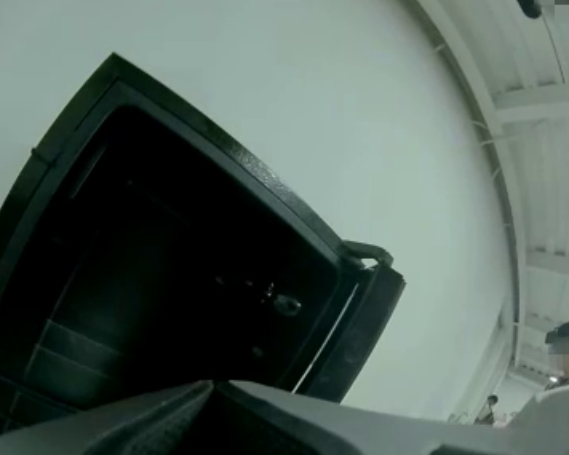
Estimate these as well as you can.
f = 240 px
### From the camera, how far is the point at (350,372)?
Looks like 0.263 meters.

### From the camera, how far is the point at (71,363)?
Looks like 0.322 meters.

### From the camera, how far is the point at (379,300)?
Looks like 0.288 meters.

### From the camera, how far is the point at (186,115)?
Looks like 0.196 meters.

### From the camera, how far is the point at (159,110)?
Looks like 0.183 meters.

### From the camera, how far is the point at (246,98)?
Looks like 0.646 meters.

